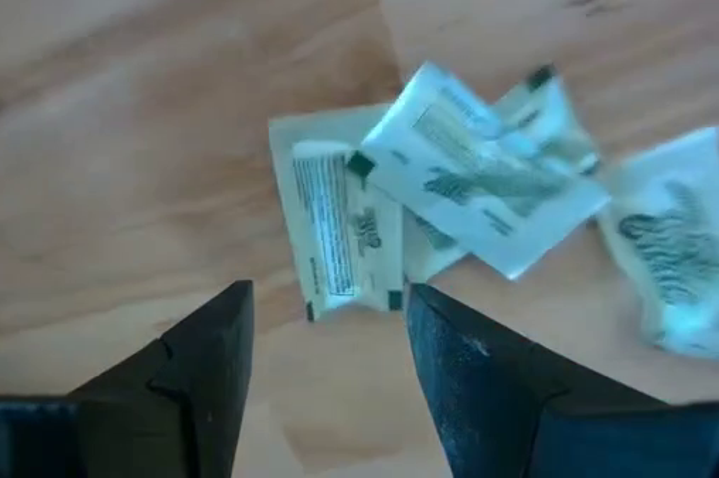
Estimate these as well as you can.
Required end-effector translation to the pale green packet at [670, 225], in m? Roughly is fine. right 0.10 meters; up 0.01 meters; forward 0.03 meters
